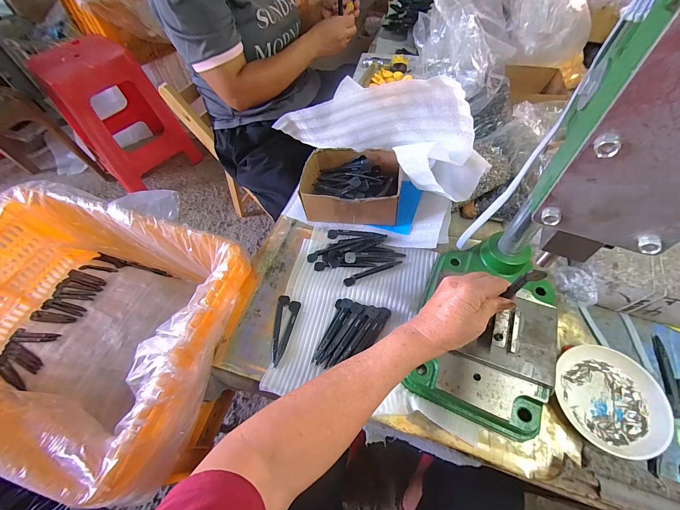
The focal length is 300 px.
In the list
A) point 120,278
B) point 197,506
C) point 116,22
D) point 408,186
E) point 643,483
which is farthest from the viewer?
point 116,22

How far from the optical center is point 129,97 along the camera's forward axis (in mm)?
1269

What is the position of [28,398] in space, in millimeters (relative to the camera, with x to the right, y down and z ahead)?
(-439, 202, 429)

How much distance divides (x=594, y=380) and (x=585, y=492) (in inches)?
4.87

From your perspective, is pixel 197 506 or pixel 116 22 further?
pixel 116 22

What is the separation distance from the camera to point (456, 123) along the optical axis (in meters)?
0.434

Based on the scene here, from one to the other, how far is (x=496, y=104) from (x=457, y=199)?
0.205 m

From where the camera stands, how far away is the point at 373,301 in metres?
0.450

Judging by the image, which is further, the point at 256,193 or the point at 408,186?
the point at 256,193

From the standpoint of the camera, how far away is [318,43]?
0.667 m

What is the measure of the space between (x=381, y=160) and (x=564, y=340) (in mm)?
389

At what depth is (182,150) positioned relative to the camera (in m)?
1.302

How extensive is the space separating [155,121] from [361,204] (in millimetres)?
1444

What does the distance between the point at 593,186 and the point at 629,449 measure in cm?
34.2

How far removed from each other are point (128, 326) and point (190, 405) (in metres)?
0.292

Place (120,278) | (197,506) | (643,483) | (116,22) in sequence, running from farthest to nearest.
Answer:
(116,22), (120,278), (643,483), (197,506)

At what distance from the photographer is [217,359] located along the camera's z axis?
0.425 metres

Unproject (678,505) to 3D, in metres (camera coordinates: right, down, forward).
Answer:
(0.341, 0.253, 0.307)

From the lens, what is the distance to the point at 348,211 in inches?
19.53

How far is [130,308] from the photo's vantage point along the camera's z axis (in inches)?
23.72

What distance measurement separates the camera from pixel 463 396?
34.5 centimetres

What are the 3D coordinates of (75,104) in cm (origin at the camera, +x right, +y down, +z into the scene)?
(-78.6, -44.8, 90.6)

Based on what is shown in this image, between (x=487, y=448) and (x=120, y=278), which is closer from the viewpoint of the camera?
(x=487, y=448)
